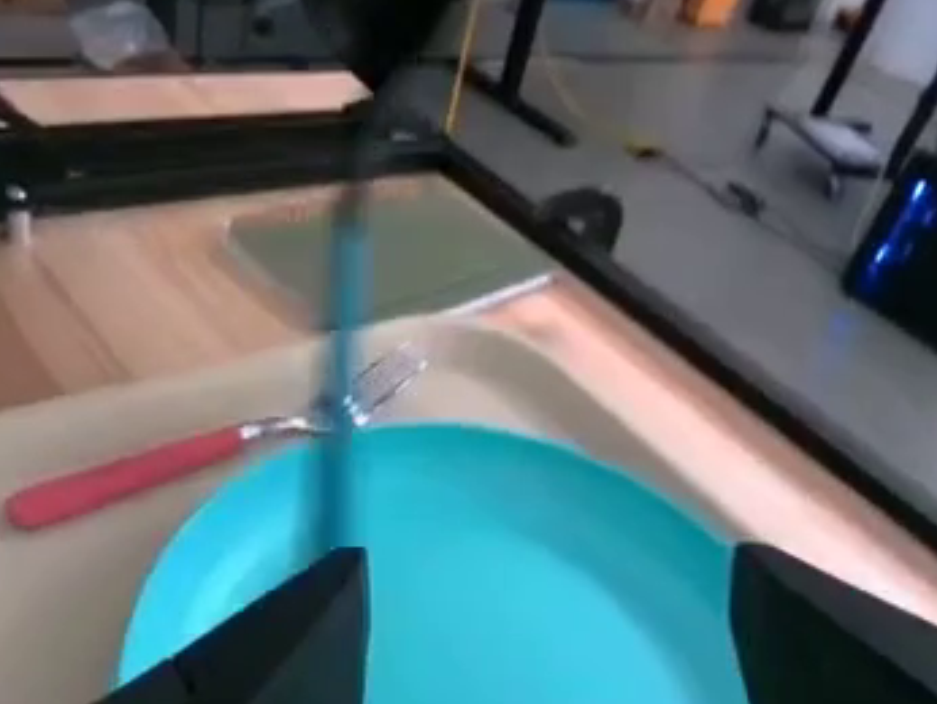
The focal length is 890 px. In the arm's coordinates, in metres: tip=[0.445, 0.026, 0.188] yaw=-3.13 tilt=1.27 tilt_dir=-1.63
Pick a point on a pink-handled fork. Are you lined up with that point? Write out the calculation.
Pink-handled fork: pixel (180, 461)
Where the gripper would land if it went straight down: below the picture
Offset right in the picture: about -0.099 m
Offset up in the picture: about 0.207 m
Picture right, in the arm's axes = (cos(yaw), sin(yaw)) = (cos(-3.13), sin(-3.13)) = (-1.000, -0.012)
Picture up, in the arm's axes = (-sin(yaw), cos(yaw)) = (0.012, -1.000)
Move = offset right * picture right + offset up * picture up = -0.099 * (-1.000, -0.012) + 0.207 * (0.012, -1.000) = (0.101, -0.206) m
Target = tip + move = (0.445, 0.026) + (0.101, -0.206) = (0.546, -0.180) m
Distance to move = sqrt(0.101^2 + (-0.206)^2) = 0.229 m
Lined up (within 0.02 m)? 0.229 >= 0.02, so no
